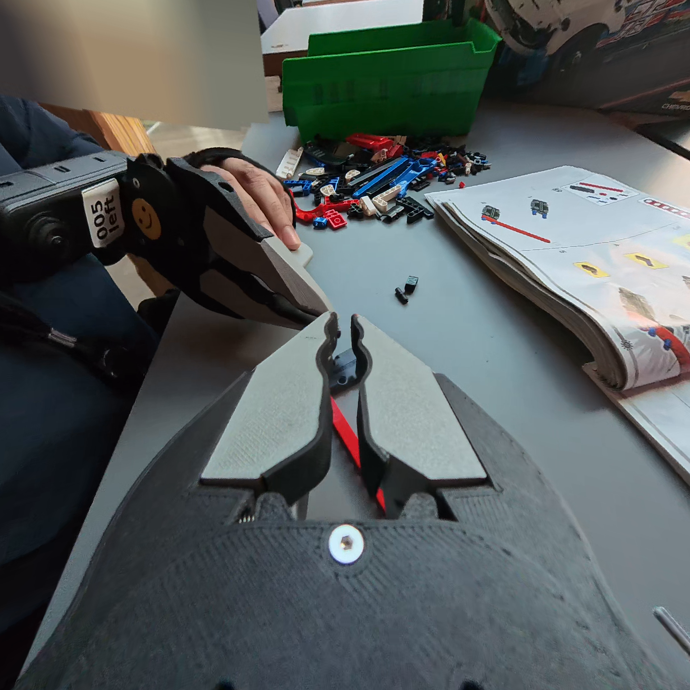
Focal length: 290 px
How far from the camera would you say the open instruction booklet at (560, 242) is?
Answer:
Looks like 0.246 metres.
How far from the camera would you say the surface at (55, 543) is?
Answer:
Looks like 0.184 metres.
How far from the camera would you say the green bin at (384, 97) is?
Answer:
Looks like 0.413 metres.
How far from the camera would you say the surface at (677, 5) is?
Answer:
Looks like 0.369 metres.
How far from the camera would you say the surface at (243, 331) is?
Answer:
Looks like 0.238 metres.
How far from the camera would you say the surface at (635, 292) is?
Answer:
Looks like 0.194 metres.
